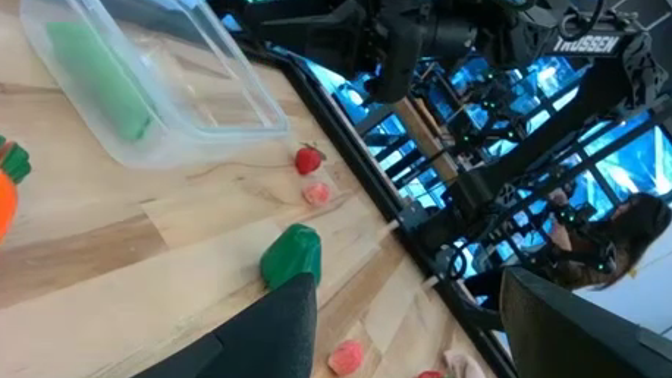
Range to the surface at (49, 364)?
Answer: about 8.3 inches
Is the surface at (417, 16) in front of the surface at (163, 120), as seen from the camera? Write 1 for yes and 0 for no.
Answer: 0
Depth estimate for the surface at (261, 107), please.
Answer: about 17.2 inches
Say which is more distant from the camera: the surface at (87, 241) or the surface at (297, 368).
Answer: the surface at (87, 241)
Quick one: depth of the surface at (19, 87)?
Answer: about 11.8 inches
